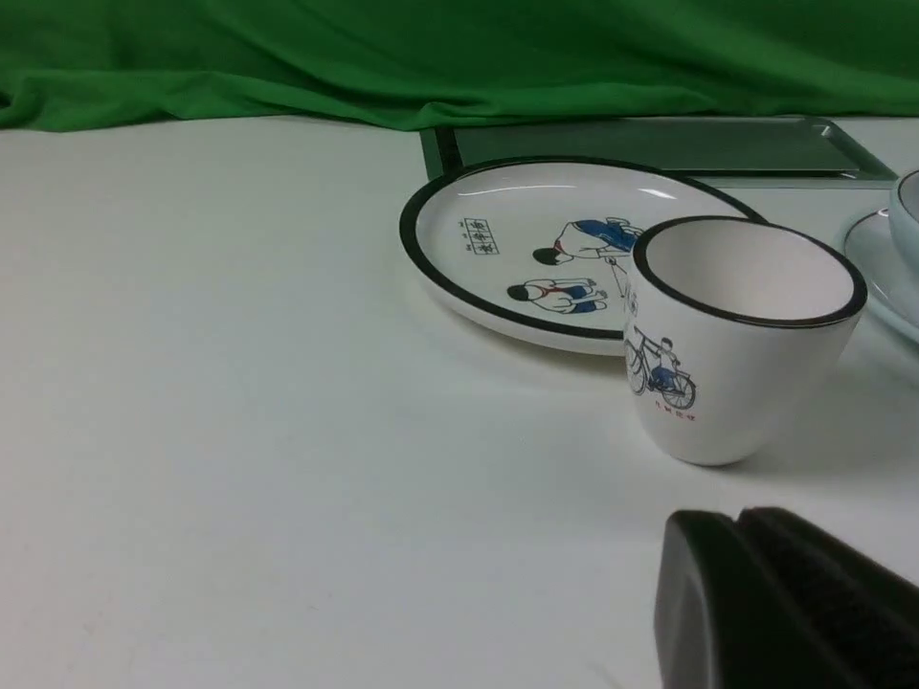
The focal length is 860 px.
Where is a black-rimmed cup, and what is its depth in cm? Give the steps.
Pixel: (746, 298)
Edge pixels: (726, 463), (756, 221)
Size in the image = sqrt((756 - 726)^2 + (463 - 221)^2) = 244 px
True size ≈ 9.2 cm
Depth = focal length * true size / size in the image = 860 * 9.2 / 244 = 32.4 cm
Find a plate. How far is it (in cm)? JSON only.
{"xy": [521, 228], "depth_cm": 47.2}
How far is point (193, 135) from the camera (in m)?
0.584
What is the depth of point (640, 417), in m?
0.330
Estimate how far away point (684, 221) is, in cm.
32.6
